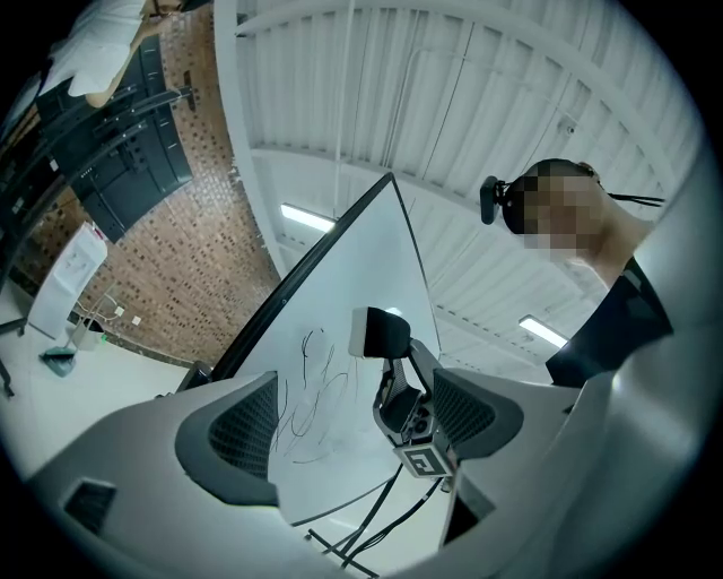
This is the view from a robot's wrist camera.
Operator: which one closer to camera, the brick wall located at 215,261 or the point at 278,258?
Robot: The brick wall located at 215,261
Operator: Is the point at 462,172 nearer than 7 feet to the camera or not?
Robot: Yep
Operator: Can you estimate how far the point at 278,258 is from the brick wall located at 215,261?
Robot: Approx. 4.8 feet
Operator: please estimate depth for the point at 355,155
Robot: Approx. 4.8 feet
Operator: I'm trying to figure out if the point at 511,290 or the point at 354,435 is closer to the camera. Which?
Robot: The point at 354,435
